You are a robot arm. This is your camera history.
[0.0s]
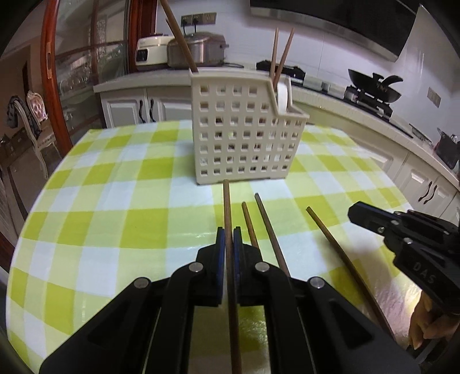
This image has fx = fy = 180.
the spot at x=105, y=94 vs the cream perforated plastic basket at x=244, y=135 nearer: cream perforated plastic basket at x=244, y=135
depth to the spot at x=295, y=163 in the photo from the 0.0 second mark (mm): 311
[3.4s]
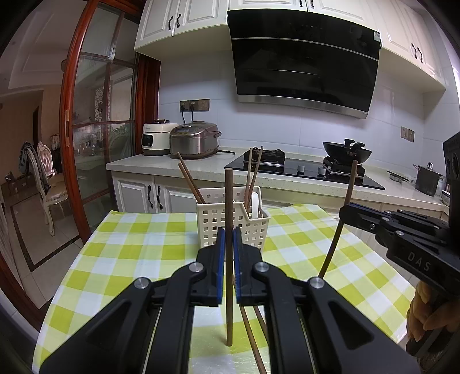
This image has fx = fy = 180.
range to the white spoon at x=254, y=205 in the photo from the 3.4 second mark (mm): 395
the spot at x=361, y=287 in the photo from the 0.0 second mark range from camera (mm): 141
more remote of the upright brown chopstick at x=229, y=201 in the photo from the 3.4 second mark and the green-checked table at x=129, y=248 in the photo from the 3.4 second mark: green-checked table
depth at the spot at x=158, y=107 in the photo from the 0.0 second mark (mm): 663
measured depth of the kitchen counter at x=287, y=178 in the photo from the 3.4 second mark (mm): 683
